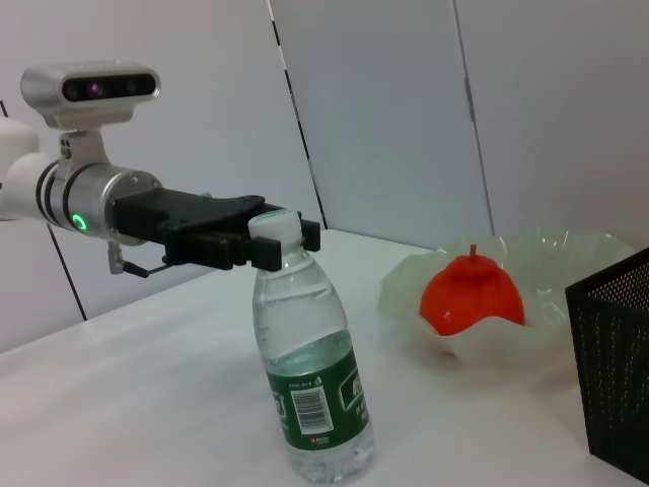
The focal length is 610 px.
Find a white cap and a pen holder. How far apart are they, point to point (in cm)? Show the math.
White cap: at (280, 225), depth ≈ 36.6 cm
Pen holder: at (609, 301), depth ≈ 32.3 cm
Gap across the image ≈ 18.0 cm
Depth gap = 36.6 − 32.3 = 4.3 cm
Straight-line distance = √(gap across the image² + depth gap²) = √(18.0² + 4.3²) = 18.5 cm
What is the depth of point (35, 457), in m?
0.542
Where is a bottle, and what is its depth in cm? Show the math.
Location: (300, 320)
Edge pixels: (261, 357), (350, 336)
Span in the image = √((350 − 261)² + (357 − 336)²) = 91 px
Actual span ≈ 5.8 cm
Depth = focal length × actual span ÷ span in the image = 610 × 5.8 ÷ 91 = 38.9 cm
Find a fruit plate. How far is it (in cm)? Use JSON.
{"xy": [544, 259], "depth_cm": 59.7}
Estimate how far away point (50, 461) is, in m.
0.530
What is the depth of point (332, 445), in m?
0.396
